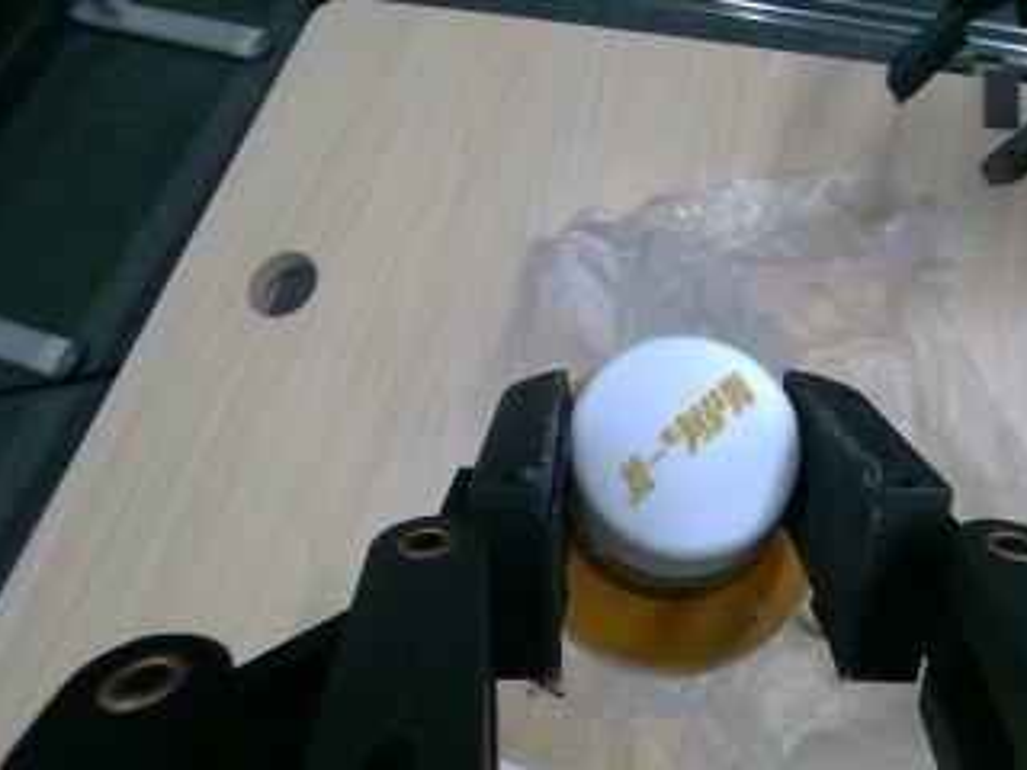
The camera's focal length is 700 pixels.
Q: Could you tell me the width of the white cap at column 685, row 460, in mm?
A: Looks like 30 mm.
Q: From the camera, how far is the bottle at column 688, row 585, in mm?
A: Maybe 96 mm.
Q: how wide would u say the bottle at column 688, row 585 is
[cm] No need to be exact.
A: I'd estimate 3 cm.
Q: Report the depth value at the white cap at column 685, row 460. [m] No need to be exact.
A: That's 0.09 m.
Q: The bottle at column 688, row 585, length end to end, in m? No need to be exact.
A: I make the bottle at column 688, row 585 about 0.05 m.
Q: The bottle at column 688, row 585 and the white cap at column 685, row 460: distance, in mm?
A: Straight line: 18 mm.
